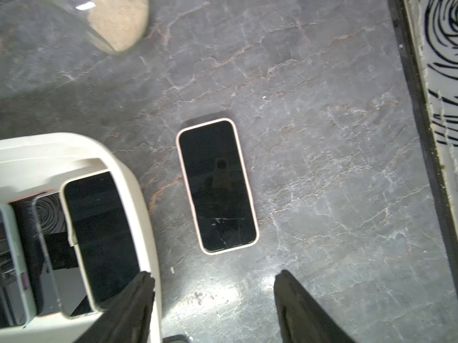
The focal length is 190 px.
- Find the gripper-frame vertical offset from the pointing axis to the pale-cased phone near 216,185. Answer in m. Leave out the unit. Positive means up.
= -0.036
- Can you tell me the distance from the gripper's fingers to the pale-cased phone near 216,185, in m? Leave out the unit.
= 0.151
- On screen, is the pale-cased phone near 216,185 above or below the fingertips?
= above
